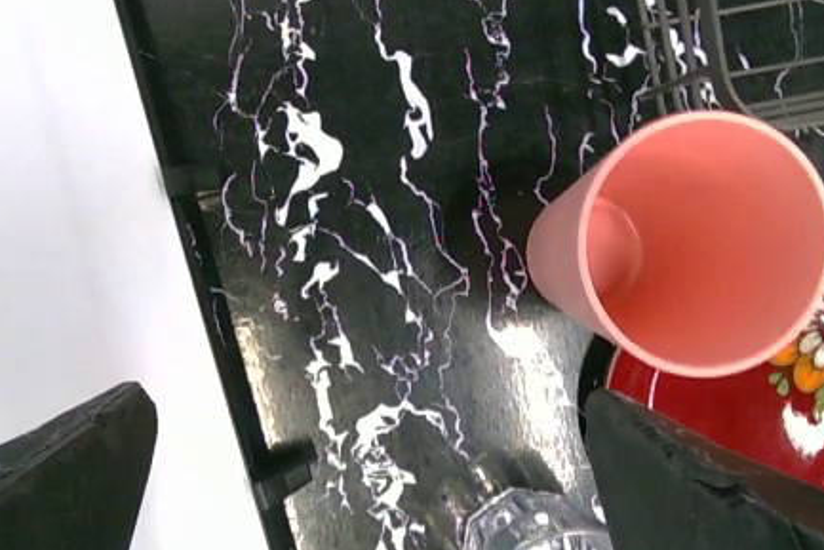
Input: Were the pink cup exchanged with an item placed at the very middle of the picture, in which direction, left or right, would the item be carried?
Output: right
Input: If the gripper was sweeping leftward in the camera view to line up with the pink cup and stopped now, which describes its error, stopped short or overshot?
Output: overshot
